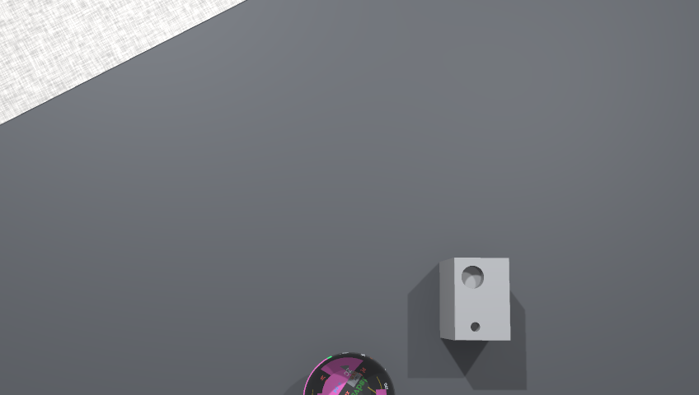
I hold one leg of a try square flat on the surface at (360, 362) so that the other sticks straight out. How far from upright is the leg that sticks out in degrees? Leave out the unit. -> 61
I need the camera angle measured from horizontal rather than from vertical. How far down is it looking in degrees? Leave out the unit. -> 81
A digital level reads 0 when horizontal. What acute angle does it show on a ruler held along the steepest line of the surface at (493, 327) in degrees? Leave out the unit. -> 0
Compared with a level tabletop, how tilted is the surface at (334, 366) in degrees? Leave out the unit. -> 55
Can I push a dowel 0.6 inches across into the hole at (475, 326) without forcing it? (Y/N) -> N.
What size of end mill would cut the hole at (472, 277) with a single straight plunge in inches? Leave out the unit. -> 0.9
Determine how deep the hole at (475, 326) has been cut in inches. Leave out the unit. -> 0.5
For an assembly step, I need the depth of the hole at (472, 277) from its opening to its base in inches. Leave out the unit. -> 0.5
